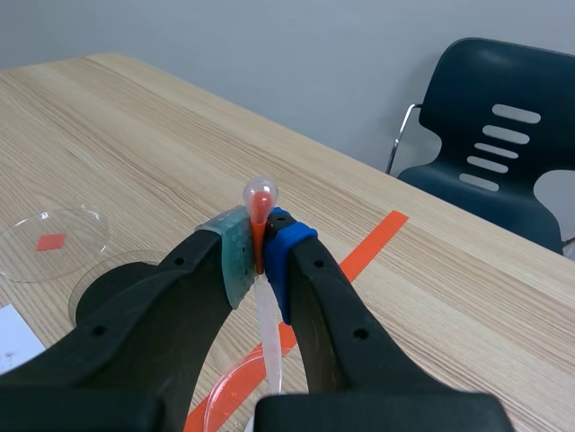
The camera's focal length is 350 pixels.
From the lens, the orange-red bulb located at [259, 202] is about 4.5 in away.
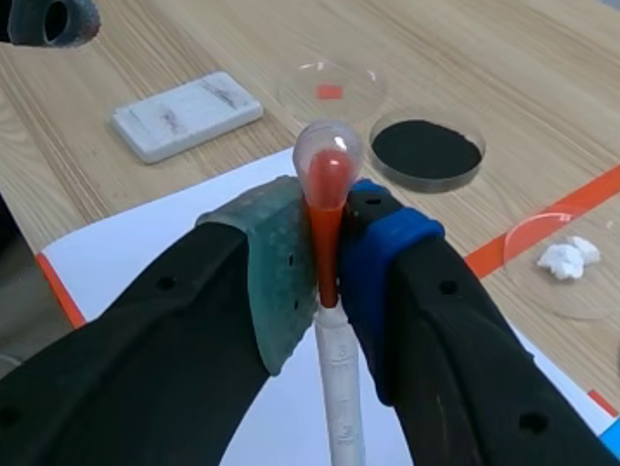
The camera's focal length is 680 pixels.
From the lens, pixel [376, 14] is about 26.7 in away.
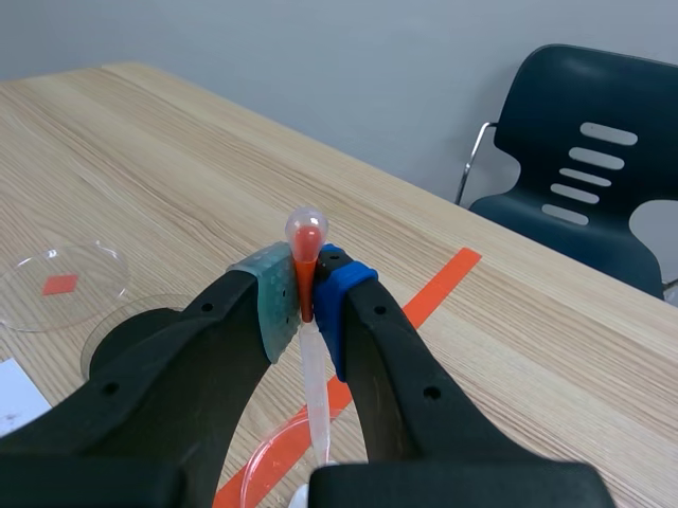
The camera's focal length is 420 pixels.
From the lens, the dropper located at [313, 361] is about 5.1 in away.
